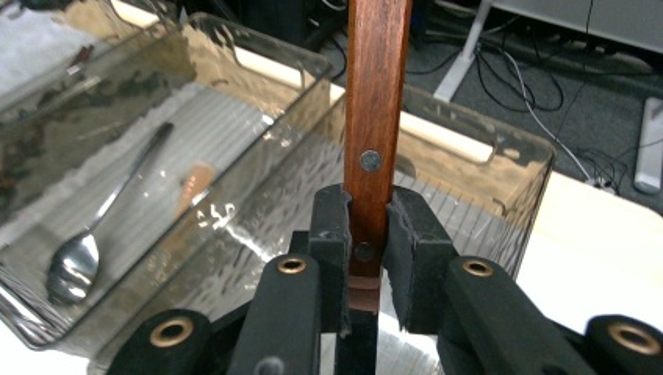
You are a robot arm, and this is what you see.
What's the range from the camera to the surface at (352,124)?
[A] 1.0cm
[B] 4.1cm
[C] 8.2cm
[D] 2.1cm
=> C
farther from camera: the wooden-handled knife @ (377,117) or the surface at (38,297)?
[A] the surface at (38,297)
[B] the wooden-handled knife @ (377,117)
=> A
Distance from camera: which is greater, the surface at (208,133) or the surface at (609,185)?
[A] the surface at (609,185)
[B] the surface at (208,133)
=> A
From the wooden-handled knife @ (377,117), how far is the surface at (268,61)?
[A] 57.7cm
[B] 27.2cm
=> B
Tell me the distance between the surface at (208,133) and the surface at (352,124).
[A] 112.1cm
[B] 44.8cm
[C] 28.4cm
[D] 70.9cm
=> C
The surface at (621,227) is it farther from camera than the surface at (266,107)?
[A] No
[B] Yes
=> A
